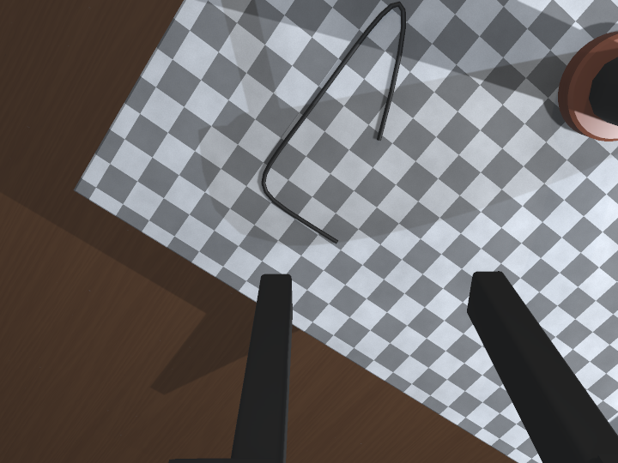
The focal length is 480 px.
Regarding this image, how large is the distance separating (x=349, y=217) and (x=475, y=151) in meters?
0.130

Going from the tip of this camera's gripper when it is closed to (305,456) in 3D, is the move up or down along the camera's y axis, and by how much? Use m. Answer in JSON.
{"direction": "down", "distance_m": 0.718}

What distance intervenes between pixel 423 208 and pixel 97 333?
1.202m

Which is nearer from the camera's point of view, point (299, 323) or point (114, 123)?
point (114, 123)

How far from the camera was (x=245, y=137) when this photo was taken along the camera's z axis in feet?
1.419

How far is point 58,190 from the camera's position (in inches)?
47.50

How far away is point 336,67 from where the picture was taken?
0.410m

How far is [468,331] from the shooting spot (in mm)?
517

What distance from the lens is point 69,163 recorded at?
1.180 m

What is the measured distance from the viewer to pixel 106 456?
5.113ft

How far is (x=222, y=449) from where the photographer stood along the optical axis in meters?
1.554

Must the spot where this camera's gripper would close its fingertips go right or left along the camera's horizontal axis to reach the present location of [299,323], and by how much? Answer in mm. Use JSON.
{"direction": "left", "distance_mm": 35}

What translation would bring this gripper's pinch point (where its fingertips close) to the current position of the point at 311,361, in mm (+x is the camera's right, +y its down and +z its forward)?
(-18, 365, 1258)

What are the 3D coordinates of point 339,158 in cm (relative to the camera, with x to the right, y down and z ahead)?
(2.8, -6.8, 44.1)

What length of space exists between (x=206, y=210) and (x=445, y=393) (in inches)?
13.45

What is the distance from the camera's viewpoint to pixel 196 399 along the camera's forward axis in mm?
1473

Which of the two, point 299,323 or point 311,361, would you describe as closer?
point 299,323

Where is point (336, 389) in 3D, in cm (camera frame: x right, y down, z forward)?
(8.5, 48.5, 146.5)

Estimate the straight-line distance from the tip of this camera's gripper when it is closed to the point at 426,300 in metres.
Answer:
0.355

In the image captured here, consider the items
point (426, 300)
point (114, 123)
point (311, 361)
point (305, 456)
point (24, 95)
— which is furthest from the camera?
point (305, 456)

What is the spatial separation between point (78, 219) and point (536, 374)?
4.256 ft

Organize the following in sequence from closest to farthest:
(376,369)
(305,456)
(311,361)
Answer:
(376,369), (311,361), (305,456)

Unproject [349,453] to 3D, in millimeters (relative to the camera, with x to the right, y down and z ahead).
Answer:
(134, 727, 1567)

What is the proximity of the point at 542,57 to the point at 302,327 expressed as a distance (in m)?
0.342

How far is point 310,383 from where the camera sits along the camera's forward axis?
1454mm

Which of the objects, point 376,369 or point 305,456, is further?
point 305,456

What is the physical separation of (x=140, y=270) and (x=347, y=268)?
0.953 meters
